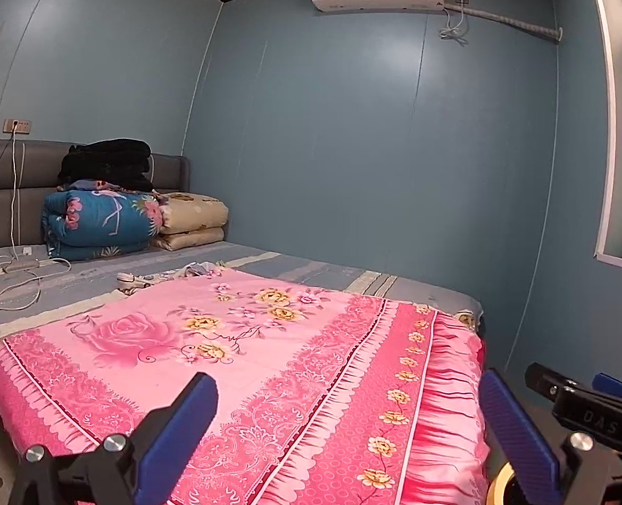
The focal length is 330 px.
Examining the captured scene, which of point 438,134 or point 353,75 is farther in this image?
point 353,75

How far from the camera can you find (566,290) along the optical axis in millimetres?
992

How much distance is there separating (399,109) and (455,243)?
88.2 cm

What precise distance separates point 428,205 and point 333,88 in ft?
3.27

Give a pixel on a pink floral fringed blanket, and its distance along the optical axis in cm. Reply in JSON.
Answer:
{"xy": [261, 378], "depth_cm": 66.6}

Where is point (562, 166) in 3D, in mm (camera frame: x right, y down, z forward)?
(1261, -482, 1268)

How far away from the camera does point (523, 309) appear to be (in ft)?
5.14

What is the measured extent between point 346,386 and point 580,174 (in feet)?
4.21

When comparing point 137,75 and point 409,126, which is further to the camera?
point 137,75

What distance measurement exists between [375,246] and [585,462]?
1923 mm

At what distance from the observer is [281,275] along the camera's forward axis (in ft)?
5.23

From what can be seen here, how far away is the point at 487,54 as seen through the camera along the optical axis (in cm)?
152.2

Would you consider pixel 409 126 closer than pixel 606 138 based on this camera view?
No

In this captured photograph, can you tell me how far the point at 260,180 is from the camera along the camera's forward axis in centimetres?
226.2

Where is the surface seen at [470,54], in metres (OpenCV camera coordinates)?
(0.929, -1.258, 1.571)

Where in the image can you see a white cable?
(14, 286)

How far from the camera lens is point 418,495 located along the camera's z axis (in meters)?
0.35

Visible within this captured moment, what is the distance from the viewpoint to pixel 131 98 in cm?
198.1

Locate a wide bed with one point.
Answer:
(373, 287)

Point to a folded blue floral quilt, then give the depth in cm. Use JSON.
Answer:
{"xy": [97, 223], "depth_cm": 131.1}

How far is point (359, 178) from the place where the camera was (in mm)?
1954
